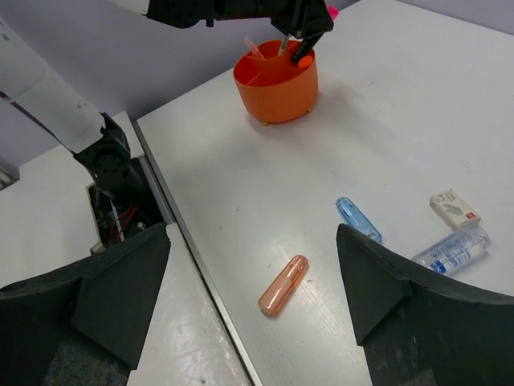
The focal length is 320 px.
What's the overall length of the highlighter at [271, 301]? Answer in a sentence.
It comes to about 85 mm.
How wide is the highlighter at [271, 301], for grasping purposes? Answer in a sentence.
It measures about 24 mm.
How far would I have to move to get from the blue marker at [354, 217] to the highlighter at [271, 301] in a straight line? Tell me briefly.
Roughly 154 mm.
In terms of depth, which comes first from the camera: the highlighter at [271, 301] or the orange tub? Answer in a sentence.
That would be the highlighter.
